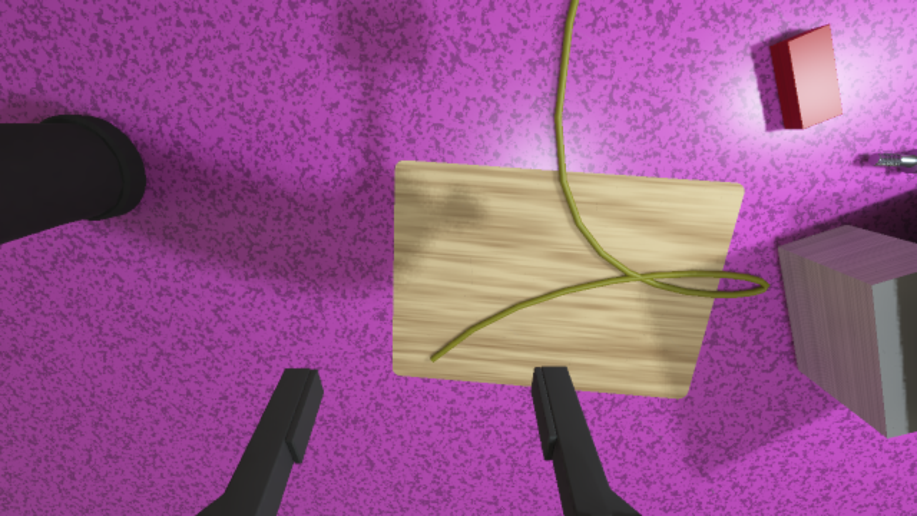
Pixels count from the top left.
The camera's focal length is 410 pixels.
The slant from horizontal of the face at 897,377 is 0 degrees.
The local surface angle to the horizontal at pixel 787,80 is 88 degrees.
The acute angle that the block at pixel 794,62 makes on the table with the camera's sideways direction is 67 degrees.
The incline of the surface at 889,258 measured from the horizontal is 90 degrees.
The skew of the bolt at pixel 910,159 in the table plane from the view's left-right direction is 3 degrees.
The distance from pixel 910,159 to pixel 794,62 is 12.9 centimeters.
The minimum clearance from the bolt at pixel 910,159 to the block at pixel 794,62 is 5.0 centimeters.
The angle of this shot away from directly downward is 18 degrees.
